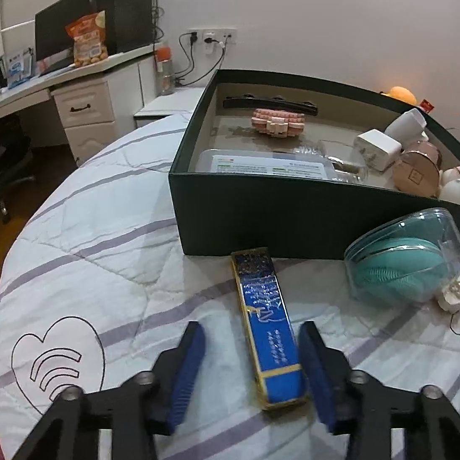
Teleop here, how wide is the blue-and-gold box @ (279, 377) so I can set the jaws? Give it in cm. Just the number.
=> 2.0
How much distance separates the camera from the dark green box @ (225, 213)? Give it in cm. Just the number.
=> 12.2
